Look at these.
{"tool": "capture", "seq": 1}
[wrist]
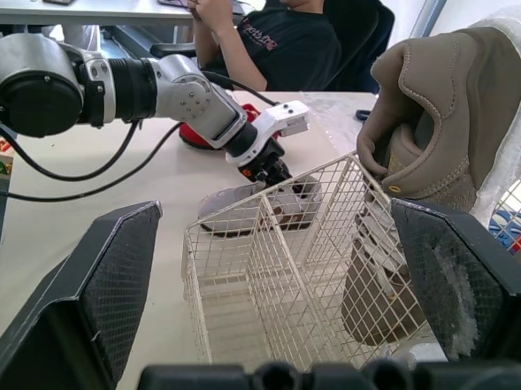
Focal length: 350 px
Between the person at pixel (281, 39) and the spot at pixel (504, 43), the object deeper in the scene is the person at pixel (281, 39).
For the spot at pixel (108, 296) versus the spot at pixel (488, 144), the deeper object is the spot at pixel (488, 144).
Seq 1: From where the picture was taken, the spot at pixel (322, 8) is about 1.027 m away.
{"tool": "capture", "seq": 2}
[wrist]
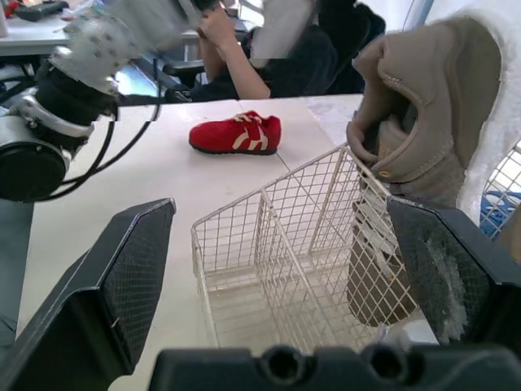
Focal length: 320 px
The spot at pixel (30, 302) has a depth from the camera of 0.326 m.
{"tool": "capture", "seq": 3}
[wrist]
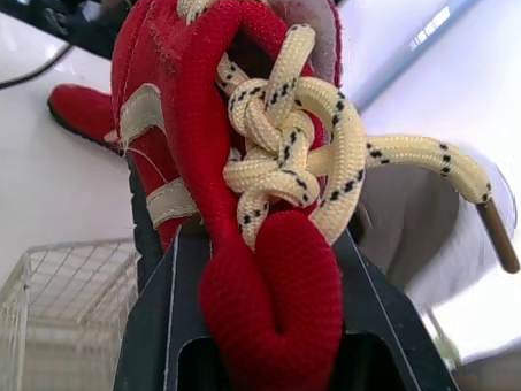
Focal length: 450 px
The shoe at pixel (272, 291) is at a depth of 0.061 m.
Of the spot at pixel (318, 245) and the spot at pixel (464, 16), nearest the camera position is the spot at pixel (318, 245).
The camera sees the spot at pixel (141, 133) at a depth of 0.098 m.
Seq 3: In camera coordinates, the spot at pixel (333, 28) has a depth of 0.081 m.
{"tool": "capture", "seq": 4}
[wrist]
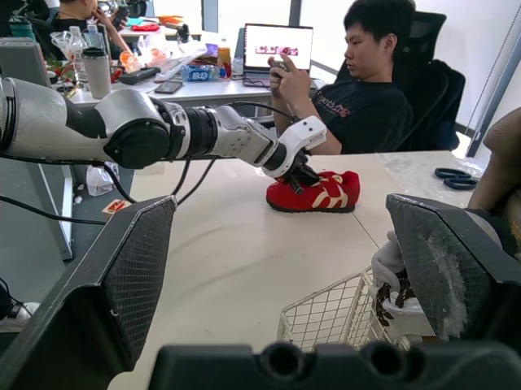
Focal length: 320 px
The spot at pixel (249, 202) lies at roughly 0.572 m from the camera.
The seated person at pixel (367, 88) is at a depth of 0.972 m.
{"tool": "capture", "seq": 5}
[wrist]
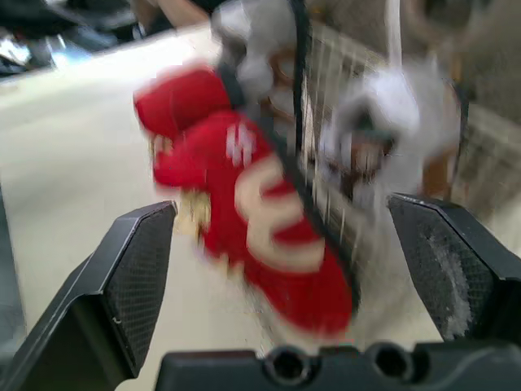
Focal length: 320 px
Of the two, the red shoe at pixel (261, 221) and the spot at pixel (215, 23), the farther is the spot at pixel (215, 23).
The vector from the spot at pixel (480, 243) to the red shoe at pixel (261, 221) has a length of 0.107 m.
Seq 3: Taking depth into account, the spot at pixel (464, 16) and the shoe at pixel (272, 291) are 1.267 m apart.
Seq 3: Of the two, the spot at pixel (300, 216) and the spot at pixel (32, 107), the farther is the spot at pixel (32, 107).
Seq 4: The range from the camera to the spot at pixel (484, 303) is 0.061 m.
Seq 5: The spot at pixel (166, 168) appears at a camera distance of 0.166 m.
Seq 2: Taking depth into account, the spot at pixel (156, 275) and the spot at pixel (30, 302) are 0.334 m apart.
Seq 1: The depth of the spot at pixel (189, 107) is 0.363 m.
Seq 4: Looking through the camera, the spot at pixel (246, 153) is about 0.460 m away.
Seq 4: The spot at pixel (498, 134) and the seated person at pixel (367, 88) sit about 0.863 m from each other.
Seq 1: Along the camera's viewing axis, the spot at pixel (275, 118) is 0.416 m out.
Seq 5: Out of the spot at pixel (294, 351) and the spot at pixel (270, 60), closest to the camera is the spot at pixel (294, 351).
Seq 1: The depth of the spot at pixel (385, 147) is 0.261 m.
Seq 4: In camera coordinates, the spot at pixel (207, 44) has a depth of 1.475 m.
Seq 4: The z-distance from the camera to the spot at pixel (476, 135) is 0.994 m.
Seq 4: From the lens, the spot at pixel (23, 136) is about 0.268 m away.
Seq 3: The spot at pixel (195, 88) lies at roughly 0.073 m from the camera.
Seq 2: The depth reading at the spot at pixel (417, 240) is 0.083 m.
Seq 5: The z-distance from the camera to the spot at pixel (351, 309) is 0.168 m.
